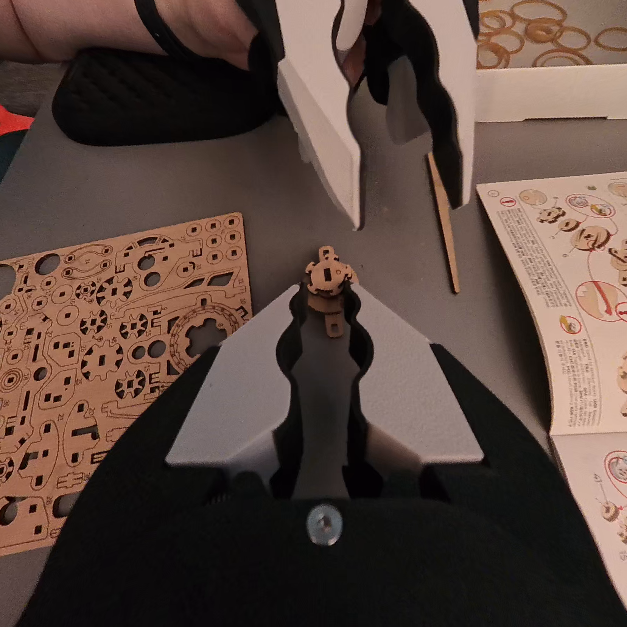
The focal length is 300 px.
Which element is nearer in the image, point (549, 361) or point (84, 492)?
point (84, 492)

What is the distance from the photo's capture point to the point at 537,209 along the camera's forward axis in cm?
17.1

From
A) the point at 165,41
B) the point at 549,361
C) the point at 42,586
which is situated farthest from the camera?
the point at 165,41

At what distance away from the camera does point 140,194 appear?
0.729 ft

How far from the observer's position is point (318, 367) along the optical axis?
160 mm

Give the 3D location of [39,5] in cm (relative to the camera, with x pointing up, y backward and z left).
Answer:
(23.1, -24.1, 20.3)

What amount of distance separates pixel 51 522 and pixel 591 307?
26.9 centimetres

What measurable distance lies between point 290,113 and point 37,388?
0.626ft

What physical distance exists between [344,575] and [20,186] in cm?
32.3

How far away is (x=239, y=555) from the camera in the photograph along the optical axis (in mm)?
48

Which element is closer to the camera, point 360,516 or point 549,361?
point 360,516

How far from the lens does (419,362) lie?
87mm

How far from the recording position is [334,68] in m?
0.11

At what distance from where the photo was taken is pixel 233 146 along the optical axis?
0.753ft

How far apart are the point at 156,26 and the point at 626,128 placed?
0.33m

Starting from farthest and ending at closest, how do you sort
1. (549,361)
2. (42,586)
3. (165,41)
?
1. (165,41)
2. (549,361)
3. (42,586)

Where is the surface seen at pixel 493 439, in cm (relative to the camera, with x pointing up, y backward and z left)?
(-2.8, -6.5, -4.0)

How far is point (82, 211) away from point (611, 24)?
0.43m

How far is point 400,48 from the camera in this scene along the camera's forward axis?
0.14 m

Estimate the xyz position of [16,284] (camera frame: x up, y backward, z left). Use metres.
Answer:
(0.018, -0.203, 0.184)

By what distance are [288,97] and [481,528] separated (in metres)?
0.14

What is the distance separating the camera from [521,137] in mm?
199
